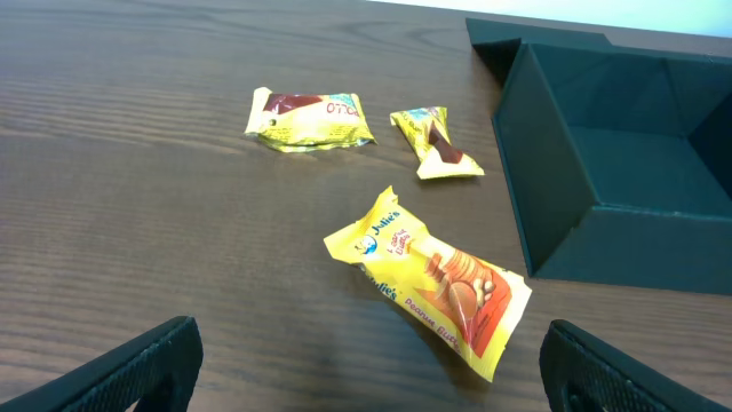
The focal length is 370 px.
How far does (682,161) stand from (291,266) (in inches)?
14.50

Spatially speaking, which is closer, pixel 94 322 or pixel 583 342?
pixel 583 342

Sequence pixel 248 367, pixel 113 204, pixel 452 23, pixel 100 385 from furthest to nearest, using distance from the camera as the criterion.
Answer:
1. pixel 452 23
2. pixel 113 204
3. pixel 248 367
4. pixel 100 385

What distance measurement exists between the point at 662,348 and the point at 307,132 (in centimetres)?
28.7

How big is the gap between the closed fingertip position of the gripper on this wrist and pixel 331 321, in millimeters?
134

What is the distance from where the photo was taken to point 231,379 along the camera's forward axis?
0.649ft

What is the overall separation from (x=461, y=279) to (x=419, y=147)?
0.441 ft

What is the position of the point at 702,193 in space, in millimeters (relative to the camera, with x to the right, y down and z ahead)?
(289, -11, 318)

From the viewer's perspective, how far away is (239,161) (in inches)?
11.98

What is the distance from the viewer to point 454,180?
309 mm

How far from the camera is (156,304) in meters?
0.221

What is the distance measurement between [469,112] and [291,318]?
0.267 m

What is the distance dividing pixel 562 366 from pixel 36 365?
9.88 inches

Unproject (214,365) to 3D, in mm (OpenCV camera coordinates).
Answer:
(-85, 87, 202)

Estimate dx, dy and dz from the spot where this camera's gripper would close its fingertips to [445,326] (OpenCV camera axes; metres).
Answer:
(0.044, 0.034, 0.114)

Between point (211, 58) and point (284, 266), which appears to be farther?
point (211, 58)

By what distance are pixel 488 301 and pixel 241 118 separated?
26.4 cm

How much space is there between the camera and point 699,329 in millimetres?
238

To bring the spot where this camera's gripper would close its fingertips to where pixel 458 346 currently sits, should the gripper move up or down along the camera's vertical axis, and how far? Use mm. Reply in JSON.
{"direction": "down", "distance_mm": 43}

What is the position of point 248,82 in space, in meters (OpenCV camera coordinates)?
(-0.123, -0.127, 0.379)

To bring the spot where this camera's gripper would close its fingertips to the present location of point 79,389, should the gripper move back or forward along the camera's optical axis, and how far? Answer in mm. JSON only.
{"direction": "back", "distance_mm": 36}

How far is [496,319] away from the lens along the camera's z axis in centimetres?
20.6

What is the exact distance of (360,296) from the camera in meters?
0.235

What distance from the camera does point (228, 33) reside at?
444mm

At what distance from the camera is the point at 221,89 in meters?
0.368

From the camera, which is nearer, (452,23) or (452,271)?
(452,271)

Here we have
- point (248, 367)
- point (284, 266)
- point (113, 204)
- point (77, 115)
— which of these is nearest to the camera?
point (248, 367)
